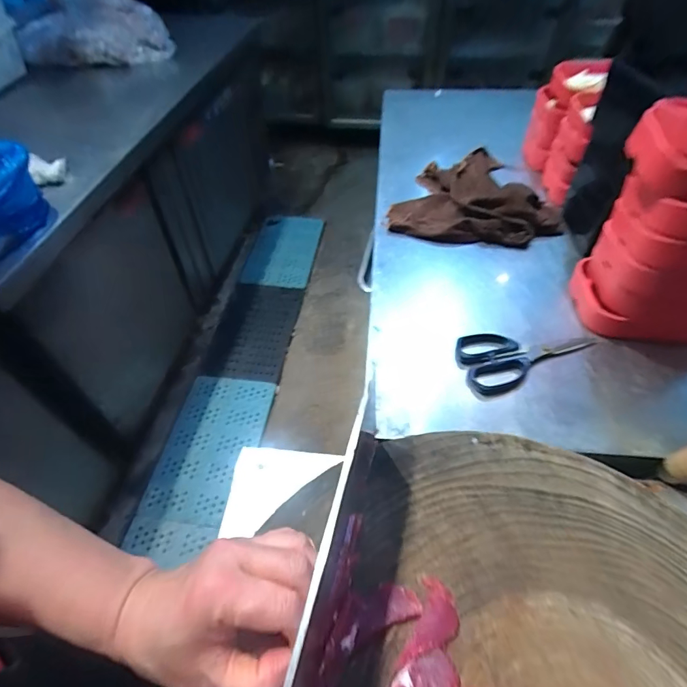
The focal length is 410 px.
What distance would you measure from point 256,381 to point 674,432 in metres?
1.144

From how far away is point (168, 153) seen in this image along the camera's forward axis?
945mm

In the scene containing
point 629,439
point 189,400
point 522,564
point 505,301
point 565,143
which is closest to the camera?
point 522,564

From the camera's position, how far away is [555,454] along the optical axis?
339mm

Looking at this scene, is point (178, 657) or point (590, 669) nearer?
point (178, 657)

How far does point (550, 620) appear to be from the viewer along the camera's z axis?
0.883 feet

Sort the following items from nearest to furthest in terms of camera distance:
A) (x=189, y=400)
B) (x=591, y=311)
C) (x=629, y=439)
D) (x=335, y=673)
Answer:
(x=335, y=673), (x=629, y=439), (x=591, y=311), (x=189, y=400)

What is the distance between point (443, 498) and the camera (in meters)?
0.320

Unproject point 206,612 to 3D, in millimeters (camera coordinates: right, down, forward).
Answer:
(-72, 142, 217)

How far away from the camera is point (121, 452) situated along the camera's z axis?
39.00 inches

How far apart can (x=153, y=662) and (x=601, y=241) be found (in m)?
0.605

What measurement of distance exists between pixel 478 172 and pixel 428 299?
371 millimetres

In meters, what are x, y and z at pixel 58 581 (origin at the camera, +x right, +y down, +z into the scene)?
(-0.166, 0.139, 0.241)

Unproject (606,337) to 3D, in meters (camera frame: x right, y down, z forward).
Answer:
(0.335, -0.007, 0.525)

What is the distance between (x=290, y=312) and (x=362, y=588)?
1.366m

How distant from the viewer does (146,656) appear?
0.724 feet

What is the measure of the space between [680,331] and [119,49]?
1.481 m

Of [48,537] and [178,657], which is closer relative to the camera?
[178,657]

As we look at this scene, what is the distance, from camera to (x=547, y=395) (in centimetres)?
48.1

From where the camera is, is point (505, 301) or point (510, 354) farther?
point (505, 301)

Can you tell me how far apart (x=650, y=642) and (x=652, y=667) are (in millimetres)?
13

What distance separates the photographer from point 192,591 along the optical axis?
0.730ft

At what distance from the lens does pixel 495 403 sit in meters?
0.480
